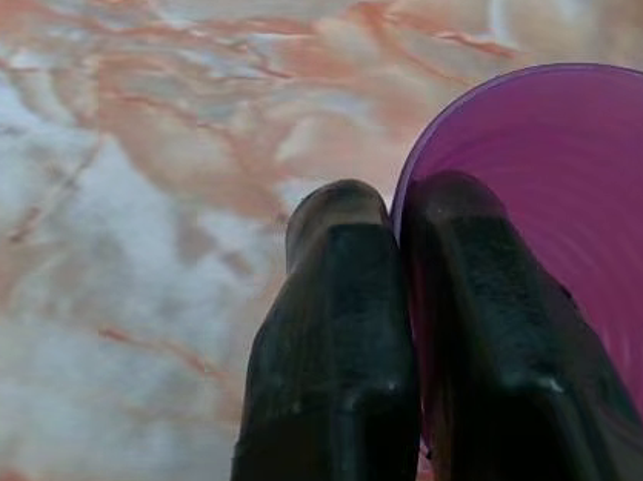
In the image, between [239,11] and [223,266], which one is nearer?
[223,266]

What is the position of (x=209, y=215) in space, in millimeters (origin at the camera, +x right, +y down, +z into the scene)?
(-35, -8, 194)

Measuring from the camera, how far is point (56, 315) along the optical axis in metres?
0.174

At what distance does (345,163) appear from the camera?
0.209 m

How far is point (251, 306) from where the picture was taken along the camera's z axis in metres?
0.182

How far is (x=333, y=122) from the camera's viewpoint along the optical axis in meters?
0.218

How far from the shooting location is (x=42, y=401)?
0.163 m

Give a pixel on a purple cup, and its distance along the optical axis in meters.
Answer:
(625, 277), 0.133 meters

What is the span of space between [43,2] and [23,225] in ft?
0.333

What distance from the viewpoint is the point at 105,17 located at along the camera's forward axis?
231mm

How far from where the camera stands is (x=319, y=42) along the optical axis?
23.6 centimetres

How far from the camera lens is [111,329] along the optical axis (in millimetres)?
174

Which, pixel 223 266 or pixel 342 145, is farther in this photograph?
pixel 342 145

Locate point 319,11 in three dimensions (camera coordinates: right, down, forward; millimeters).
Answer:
(-1, -93, 244)

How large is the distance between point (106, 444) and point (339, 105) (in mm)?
133

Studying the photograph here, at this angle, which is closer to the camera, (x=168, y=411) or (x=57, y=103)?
(x=168, y=411)

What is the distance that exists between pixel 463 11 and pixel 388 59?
1.80 inches

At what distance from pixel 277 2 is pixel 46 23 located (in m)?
0.090
